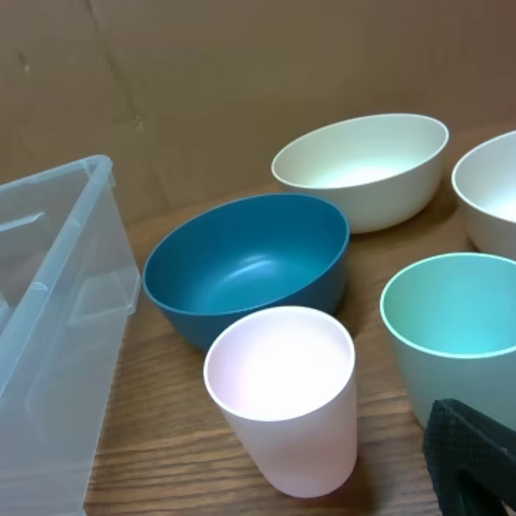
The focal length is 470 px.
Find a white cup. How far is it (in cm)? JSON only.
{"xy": [280, 360], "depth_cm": 26.2}
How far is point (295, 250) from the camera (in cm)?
41.9
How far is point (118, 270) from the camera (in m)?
0.427
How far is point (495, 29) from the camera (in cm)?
51.7
